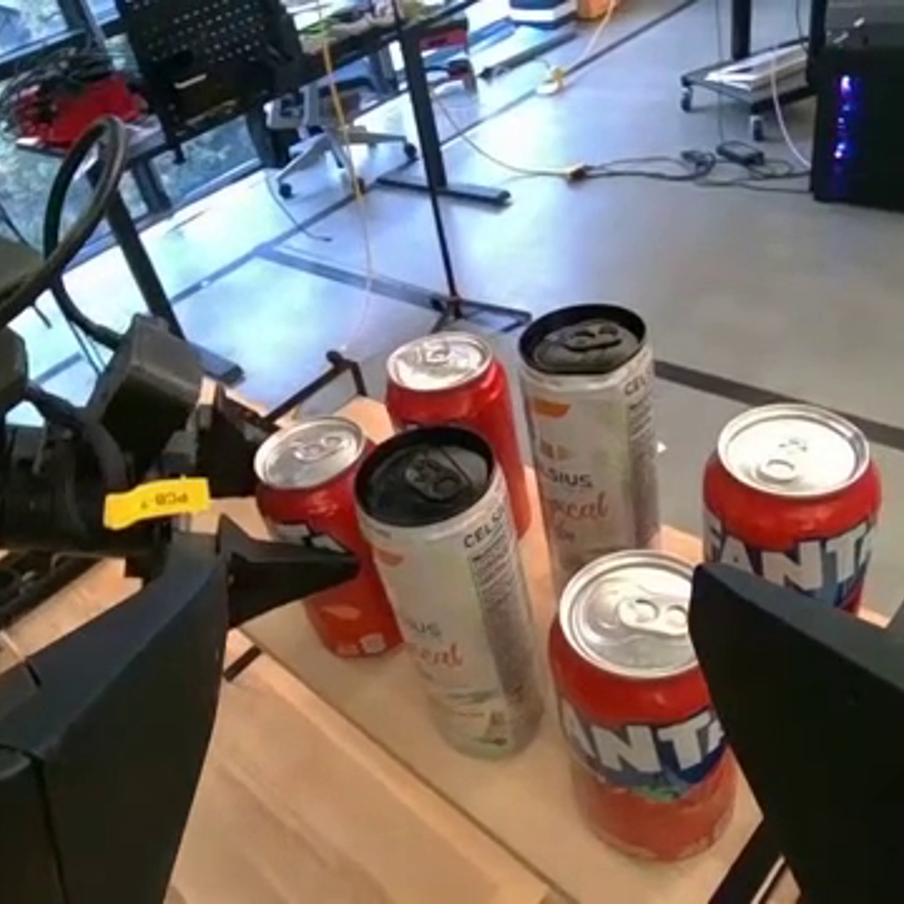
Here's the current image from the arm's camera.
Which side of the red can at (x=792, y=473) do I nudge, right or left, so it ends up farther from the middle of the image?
Left
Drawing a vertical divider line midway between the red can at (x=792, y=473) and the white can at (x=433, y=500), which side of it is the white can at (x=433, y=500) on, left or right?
Left
